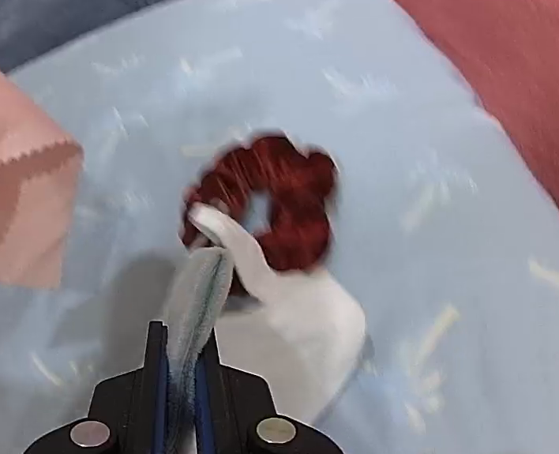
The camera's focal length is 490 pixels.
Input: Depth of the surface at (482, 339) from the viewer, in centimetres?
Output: 18.9 centimetres
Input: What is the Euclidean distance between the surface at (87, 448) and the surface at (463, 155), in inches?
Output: 9.0 inches
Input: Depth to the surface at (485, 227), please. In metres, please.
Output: 0.218 metres
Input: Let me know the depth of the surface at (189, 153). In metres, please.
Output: 0.292 metres
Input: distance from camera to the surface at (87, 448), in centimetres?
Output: 6.8 centimetres
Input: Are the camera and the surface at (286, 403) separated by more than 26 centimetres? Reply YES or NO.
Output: NO
